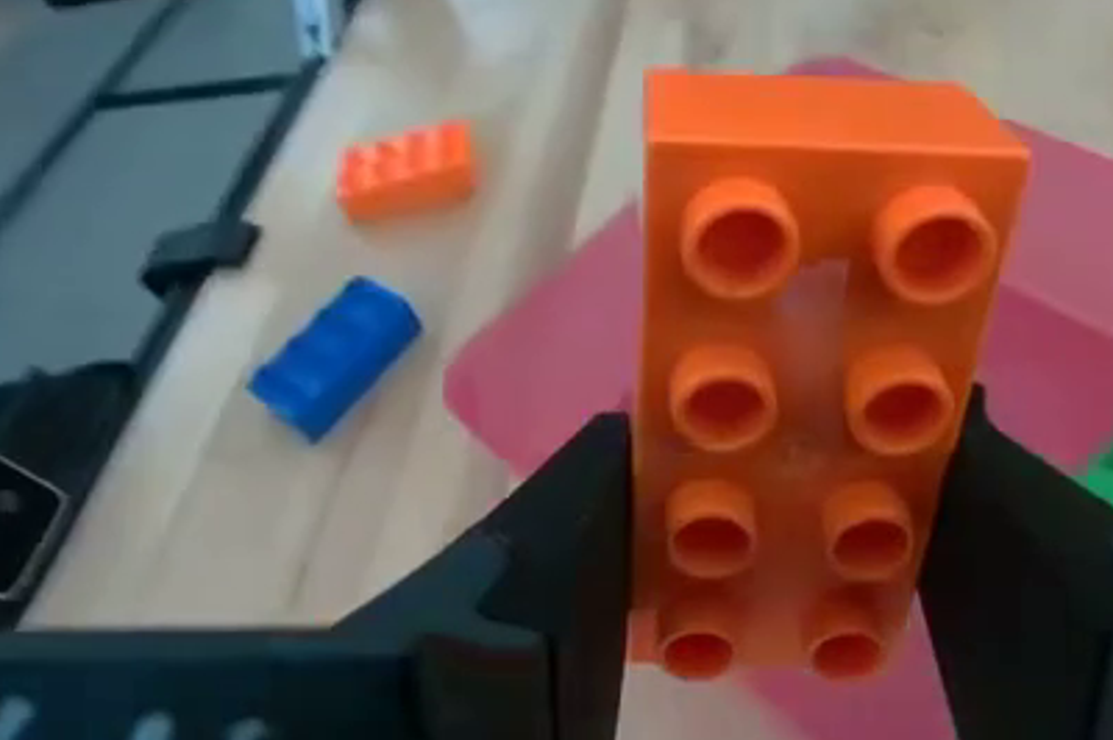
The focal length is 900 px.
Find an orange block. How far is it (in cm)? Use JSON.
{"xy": [827, 404], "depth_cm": 8.7}
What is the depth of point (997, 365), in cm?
30.6
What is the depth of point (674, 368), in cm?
8.6
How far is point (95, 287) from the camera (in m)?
1.911
